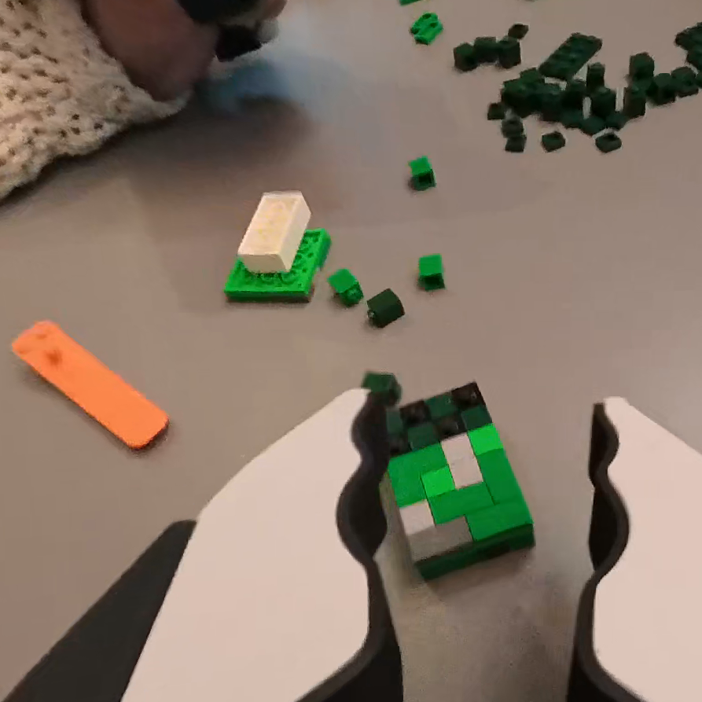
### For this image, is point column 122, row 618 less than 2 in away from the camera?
nope

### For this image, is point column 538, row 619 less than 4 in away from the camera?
nope

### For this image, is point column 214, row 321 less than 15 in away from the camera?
yep

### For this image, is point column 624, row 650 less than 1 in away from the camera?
nope

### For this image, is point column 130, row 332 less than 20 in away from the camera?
yep

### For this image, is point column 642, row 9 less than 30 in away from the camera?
yep

